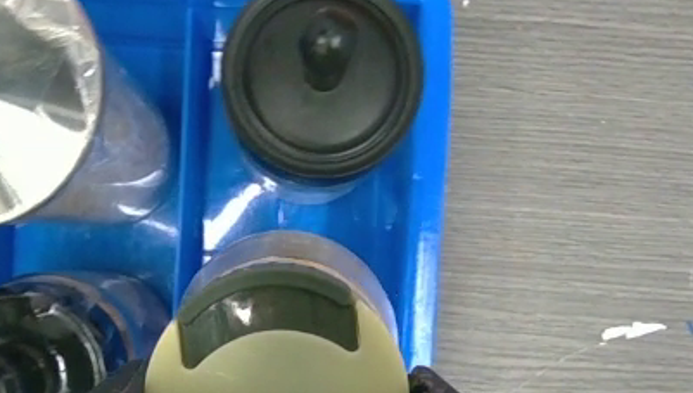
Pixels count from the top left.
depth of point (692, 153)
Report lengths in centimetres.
about 35.5 centimetres
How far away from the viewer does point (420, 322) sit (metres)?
about 0.255 metres
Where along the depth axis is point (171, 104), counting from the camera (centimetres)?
about 33.1 centimetres
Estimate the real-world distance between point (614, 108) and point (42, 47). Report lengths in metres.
about 0.260 metres
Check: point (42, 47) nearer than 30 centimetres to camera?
yes
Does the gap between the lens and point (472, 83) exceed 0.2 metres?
yes
